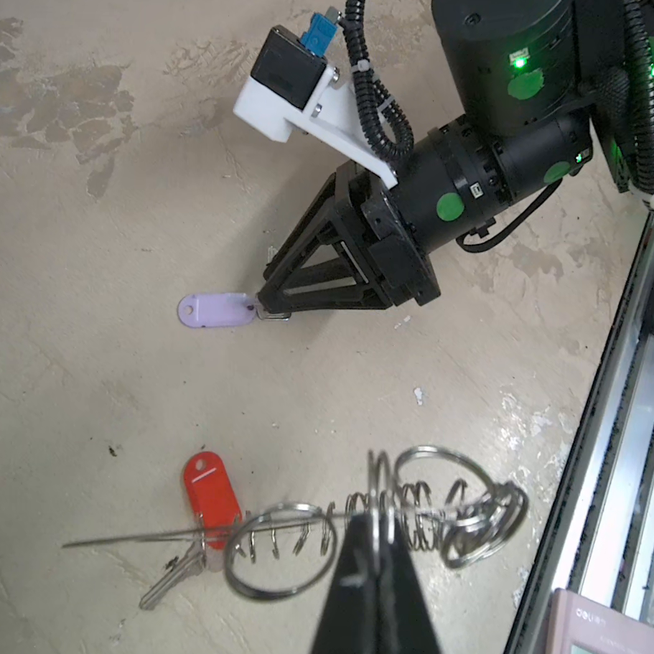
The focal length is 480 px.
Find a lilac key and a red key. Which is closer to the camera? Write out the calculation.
Lilac key: pixel (215, 311), depth ≈ 31.5 cm
Red key: pixel (210, 493), depth ≈ 27.0 cm
Compare the depths: 27.0 < 31.5
Closer to the camera: red key
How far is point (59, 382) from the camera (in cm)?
27.6
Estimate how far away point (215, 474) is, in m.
0.27
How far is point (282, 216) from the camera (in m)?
0.36
